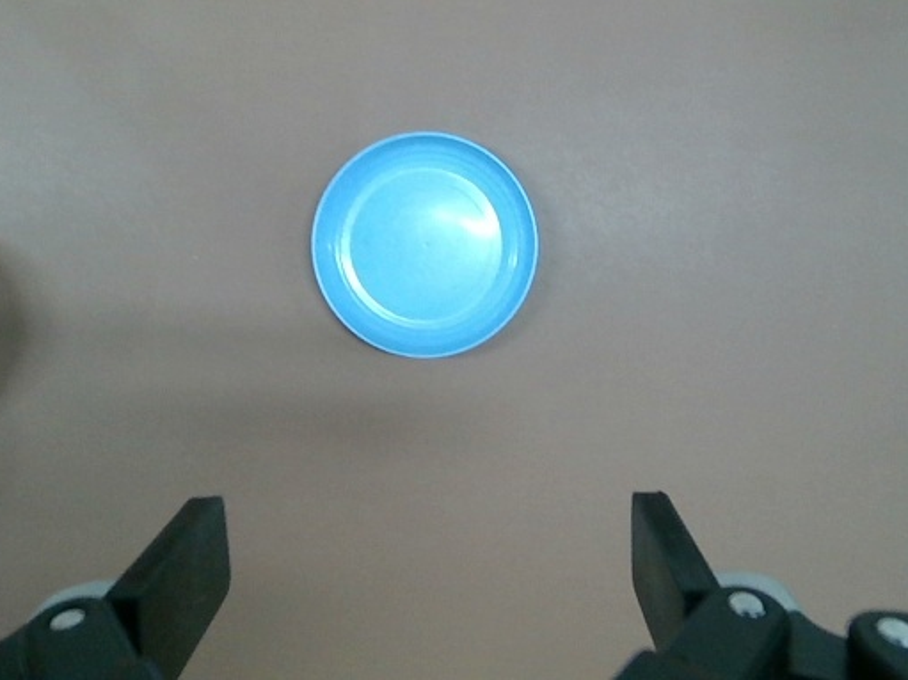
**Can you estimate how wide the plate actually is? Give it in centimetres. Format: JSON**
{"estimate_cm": 19.9}

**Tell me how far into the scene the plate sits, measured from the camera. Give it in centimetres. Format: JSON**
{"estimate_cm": 61.8}

